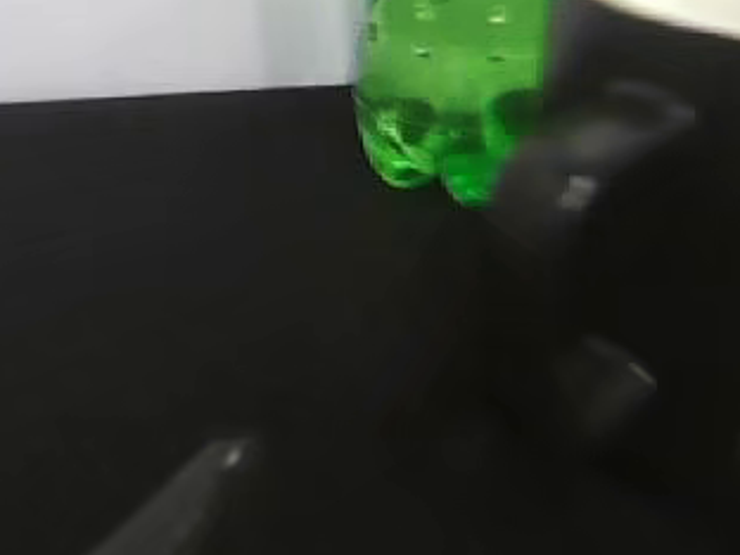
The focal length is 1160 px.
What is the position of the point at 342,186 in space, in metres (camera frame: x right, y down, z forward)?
(-0.007, -0.022, 0.281)

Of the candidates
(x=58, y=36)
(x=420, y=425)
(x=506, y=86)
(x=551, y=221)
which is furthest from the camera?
(x=58, y=36)

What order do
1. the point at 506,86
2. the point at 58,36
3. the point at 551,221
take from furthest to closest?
the point at 58,36, the point at 506,86, the point at 551,221

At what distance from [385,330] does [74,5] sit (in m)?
0.141

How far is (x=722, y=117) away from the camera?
0.526ft

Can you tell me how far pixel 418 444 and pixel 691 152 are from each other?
0.237 feet

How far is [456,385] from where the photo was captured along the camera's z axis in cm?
21.7

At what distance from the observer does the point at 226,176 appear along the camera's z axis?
0.288m

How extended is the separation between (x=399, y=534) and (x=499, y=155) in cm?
10.8

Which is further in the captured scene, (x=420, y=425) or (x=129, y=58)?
(x=129, y=58)

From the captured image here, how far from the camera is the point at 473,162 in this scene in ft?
0.878

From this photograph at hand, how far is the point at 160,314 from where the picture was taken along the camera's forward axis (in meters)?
0.241

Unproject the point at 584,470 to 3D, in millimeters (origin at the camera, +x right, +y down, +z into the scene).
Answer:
(36, 33, 197)

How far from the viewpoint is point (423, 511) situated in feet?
0.626

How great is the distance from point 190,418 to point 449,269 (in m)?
0.066

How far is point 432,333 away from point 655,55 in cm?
8.4

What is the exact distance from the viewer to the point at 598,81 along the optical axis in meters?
0.176

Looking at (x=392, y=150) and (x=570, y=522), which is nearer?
(x=570, y=522)

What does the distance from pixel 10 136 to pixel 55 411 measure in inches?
4.58

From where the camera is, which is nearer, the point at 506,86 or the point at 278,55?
the point at 506,86

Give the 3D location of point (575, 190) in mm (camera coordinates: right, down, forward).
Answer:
(29, -12, 165)

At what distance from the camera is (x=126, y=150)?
30.1 centimetres

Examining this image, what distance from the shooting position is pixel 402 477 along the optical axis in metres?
0.198
